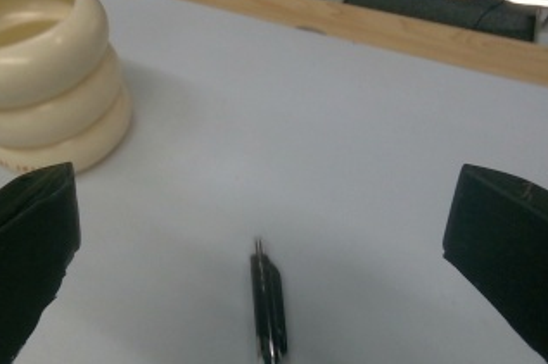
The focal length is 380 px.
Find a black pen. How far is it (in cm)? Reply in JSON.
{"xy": [268, 304], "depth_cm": 19.3}
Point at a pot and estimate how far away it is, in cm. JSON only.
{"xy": [21, 71], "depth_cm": 18.6}
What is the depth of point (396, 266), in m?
0.21
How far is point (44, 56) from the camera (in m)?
0.19
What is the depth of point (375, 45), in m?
0.37
